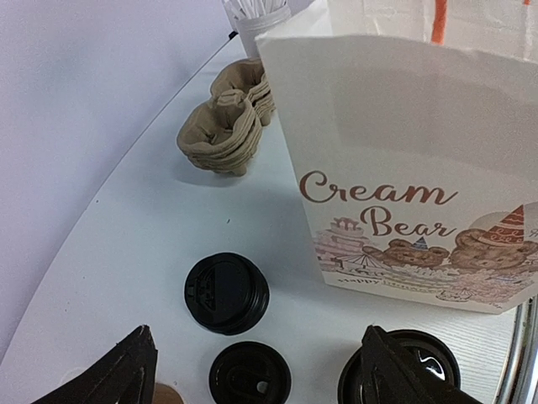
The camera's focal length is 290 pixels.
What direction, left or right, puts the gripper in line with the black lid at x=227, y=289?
left
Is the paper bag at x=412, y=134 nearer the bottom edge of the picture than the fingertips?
no
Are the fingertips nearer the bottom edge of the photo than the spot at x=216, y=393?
no
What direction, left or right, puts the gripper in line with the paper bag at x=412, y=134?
right
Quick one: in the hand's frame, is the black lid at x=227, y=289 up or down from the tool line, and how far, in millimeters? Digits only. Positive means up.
-124
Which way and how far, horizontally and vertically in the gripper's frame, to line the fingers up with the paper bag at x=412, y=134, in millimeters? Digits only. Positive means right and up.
60, 67
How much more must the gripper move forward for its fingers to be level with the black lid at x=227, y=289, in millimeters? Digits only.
159
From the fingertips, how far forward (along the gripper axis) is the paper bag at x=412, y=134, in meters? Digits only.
0.041
